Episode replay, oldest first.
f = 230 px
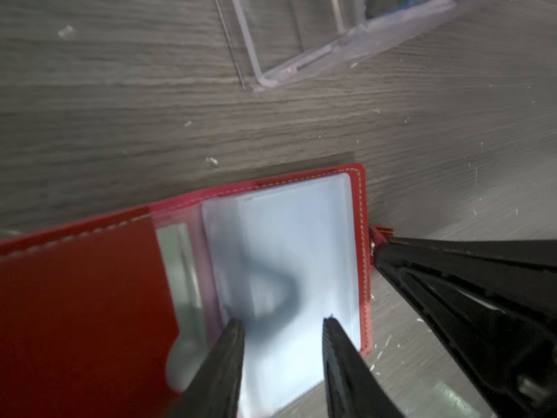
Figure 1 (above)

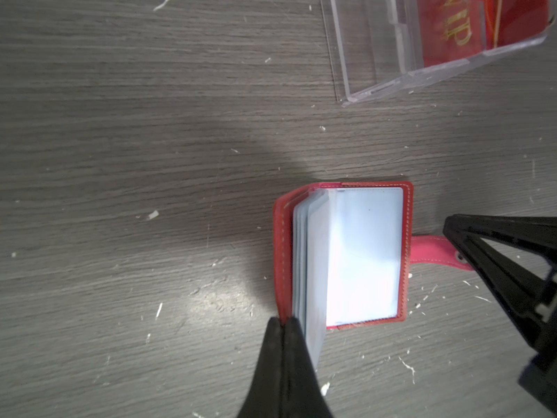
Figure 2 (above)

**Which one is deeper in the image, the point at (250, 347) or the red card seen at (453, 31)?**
The point at (250, 347) is farther.

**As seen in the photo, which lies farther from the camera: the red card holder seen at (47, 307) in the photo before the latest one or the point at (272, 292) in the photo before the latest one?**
That's the point at (272, 292) in the photo before the latest one.

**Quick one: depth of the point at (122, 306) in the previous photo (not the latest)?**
I'd say 81 millimetres.

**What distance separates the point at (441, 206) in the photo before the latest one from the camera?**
Depth: 170 millimetres.

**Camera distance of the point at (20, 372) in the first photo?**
70 millimetres, roughly.

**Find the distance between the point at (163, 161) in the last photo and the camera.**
138 millimetres, roughly.

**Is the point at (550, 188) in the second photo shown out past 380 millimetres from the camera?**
Nope

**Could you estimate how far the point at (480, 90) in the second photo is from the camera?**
Estimated at 185 millimetres.

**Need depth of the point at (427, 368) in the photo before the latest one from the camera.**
That's 196 millimetres.

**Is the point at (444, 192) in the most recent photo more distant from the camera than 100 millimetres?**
Yep

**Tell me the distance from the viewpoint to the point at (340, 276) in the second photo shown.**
That's 174 millimetres.

